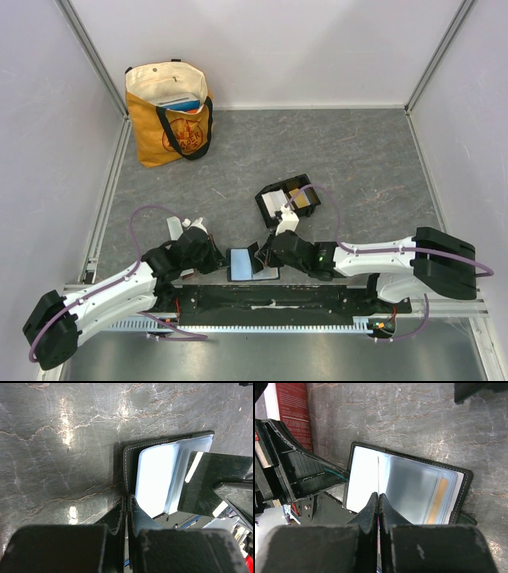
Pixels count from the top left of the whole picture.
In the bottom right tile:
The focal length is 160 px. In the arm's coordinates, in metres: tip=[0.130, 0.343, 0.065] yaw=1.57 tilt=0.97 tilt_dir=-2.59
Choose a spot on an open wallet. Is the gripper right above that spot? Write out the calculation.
Open wallet: pixel (464, 482)
Where the gripper would land: (403, 489)
Offset right in the picture ≈ 0.066 m
Offset up in the picture ≈ 0.013 m
Picture right, in the arm's axes = (cos(yaw), sin(yaw)) = (cos(1.57), sin(1.57)) = (0.001, 1.000)
Picture up, in the arm's axes = (-sin(yaw), cos(yaw)) = (-1.000, 0.001)
Move = offset right × picture right + offset up × picture up = 0.066 × (0.001, 1.000) + 0.013 × (-1.000, 0.001) = (-0.013, 0.066) m
New position = tip + move = (0.130, 0.343) + (-0.013, 0.066) = (0.117, 0.409) m
Length of the move = √((-0.013)² + 0.066²) = 0.067 m
Lined up (within 0.02 m)? 0.067 ≥ 0.02, so no
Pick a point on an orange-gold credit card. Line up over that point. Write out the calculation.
Orange-gold credit card: pixel (438, 502)
Where the gripper would land: (403, 489)
Offset right in the picture ≈ 0.041 m
Offset up in the picture ≈ -0.011 m
Picture right, in the arm's axes = (cos(yaw), sin(yaw)) = (cos(1.57), sin(1.57)) = (0.001, 1.000)
Picture up, in the arm's axes = (-sin(yaw), cos(yaw)) = (-1.000, 0.001)
Move = offset right × picture right + offset up × picture up = 0.041 × (0.001, 1.000) + (-0.011) × (-1.000, 0.001) = (0.011, 0.041) m
New position = tip + move = (0.130, 0.343) + (0.011, 0.041) = (0.141, 0.384) m
Length of the move = √(0.011² + 0.041²) = 0.042 m
Lined up before moving (within 0.02 m)? 0.042 ≥ 0.02, so no
